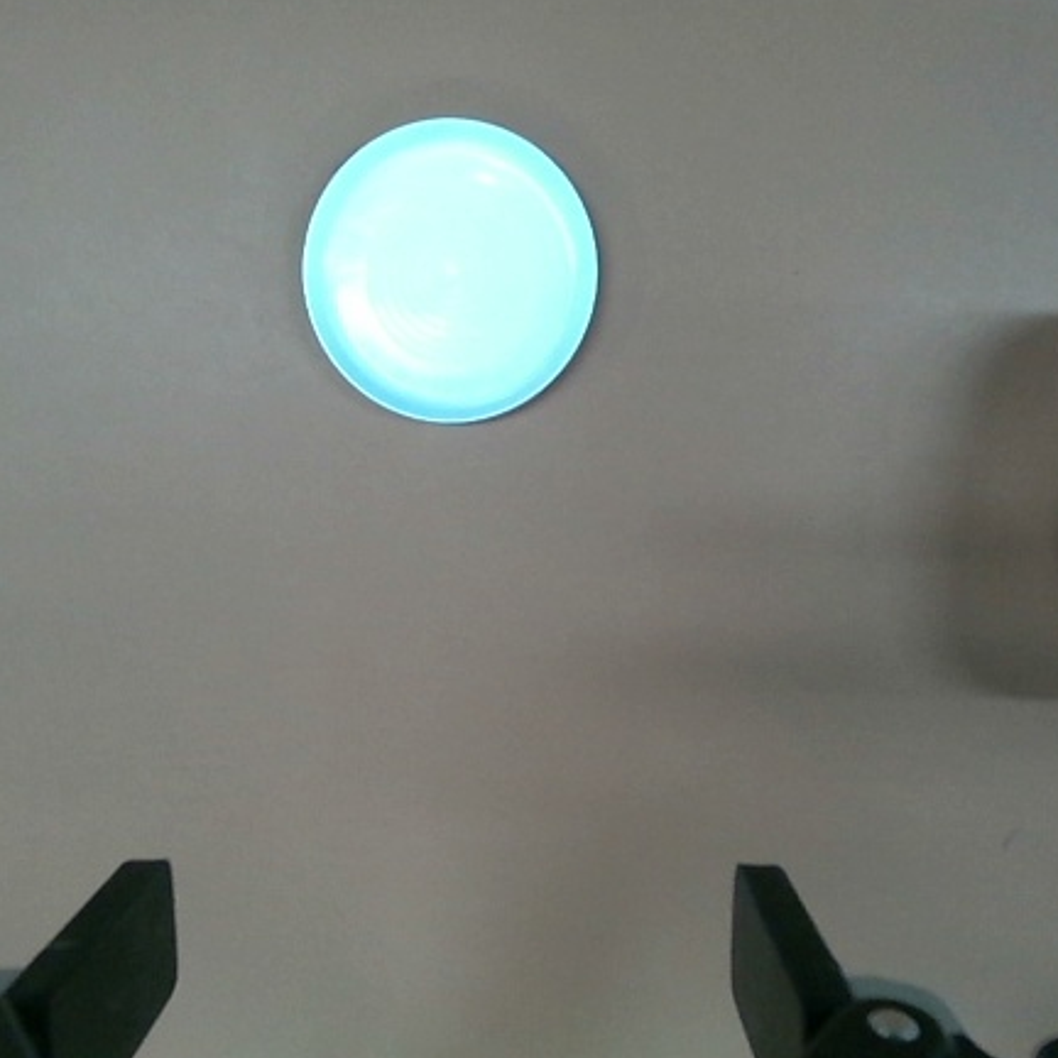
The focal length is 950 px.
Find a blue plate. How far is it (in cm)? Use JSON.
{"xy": [451, 243], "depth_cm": 60.2}
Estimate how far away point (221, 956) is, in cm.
69.7
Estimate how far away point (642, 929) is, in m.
0.686
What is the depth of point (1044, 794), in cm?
66.2
